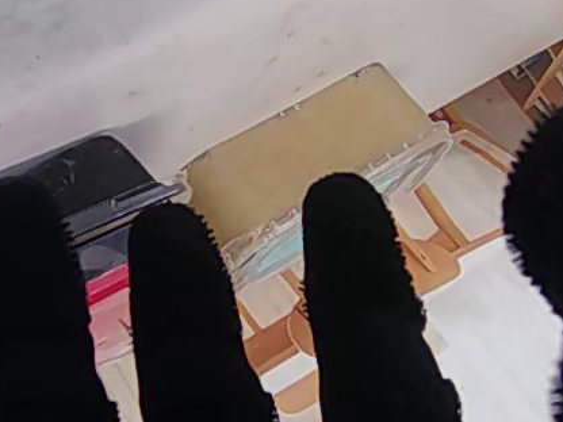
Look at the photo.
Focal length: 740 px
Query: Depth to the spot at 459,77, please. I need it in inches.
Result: 23.0 inches
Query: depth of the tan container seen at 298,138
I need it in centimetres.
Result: 39.7 centimetres
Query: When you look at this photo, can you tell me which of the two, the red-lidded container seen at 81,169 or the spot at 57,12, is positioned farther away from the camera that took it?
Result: The red-lidded container seen at 81,169
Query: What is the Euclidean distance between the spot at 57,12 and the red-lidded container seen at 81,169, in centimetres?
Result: 8.1 centimetres
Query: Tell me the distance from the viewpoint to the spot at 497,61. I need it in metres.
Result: 0.618 metres
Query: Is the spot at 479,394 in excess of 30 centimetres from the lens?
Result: Yep
